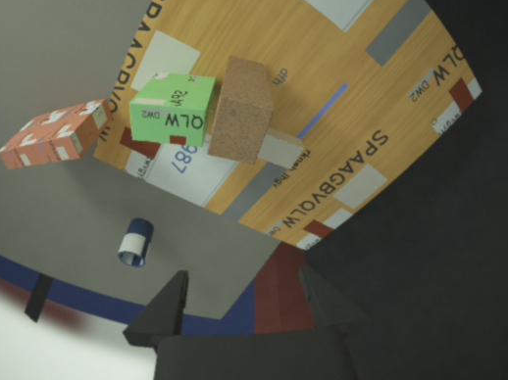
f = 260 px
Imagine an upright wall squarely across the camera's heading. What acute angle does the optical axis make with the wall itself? 42°.
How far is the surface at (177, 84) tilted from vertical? 0°.
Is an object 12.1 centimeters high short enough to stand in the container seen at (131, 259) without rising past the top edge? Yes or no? No.
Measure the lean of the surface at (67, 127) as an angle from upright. 0°.
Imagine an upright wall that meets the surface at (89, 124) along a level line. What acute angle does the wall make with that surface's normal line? 90°.
